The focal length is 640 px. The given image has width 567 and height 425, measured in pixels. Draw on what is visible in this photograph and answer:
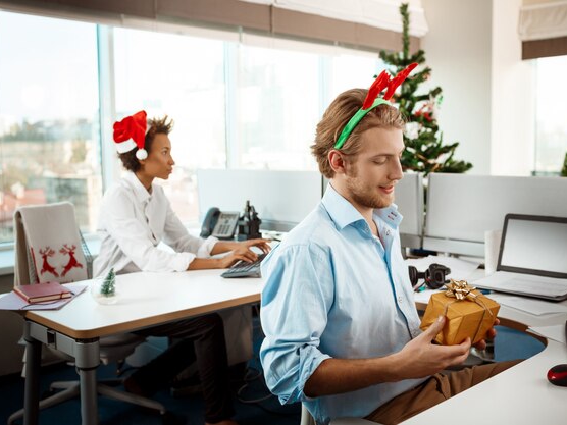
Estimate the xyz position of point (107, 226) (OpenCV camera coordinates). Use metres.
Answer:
(-0.80, 0.06, 2.93)

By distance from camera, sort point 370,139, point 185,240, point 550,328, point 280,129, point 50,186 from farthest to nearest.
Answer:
point 280,129 → point 50,186 → point 185,240 → point 550,328 → point 370,139

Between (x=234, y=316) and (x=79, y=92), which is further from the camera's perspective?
(x=79, y=92)

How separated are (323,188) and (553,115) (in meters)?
3.48

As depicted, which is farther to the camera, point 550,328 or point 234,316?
point 234,316

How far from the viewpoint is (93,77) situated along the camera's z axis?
13.4 ft

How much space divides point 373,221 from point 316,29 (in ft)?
12.1

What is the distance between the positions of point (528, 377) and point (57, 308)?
153 centimetres

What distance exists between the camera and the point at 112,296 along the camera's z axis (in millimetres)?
2259

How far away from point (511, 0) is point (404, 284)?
4608 mm

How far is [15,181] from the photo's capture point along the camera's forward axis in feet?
12.3

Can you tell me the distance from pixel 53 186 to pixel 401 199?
2157 millimetres

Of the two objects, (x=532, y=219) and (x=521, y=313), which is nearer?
(x=521, y=313)

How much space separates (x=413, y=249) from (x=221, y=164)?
7.20 ft

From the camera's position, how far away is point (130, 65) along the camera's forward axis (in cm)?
421

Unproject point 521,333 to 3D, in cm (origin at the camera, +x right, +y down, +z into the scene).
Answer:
(149, 76, 399)

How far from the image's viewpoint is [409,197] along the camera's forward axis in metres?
2.97

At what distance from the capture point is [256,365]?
3701 mm

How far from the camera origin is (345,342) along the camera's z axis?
4.83 ft

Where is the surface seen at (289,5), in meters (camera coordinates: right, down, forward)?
(0.04, -1.56, 4.84)

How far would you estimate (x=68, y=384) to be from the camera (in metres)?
3.00

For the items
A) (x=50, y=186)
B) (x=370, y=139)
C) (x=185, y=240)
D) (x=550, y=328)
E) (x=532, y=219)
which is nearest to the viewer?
(x=370, y=139)

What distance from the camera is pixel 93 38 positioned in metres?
4.05
